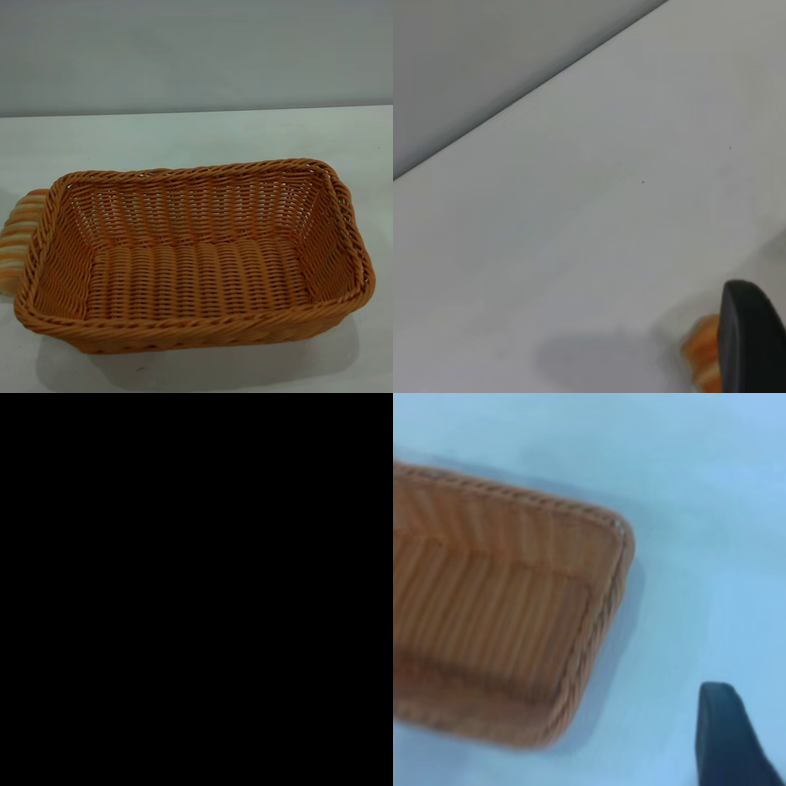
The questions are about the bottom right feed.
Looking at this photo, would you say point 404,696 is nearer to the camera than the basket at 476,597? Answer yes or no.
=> Yes
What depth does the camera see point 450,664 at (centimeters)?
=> 45.5 cm
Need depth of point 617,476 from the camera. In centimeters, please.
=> 51.2 cm
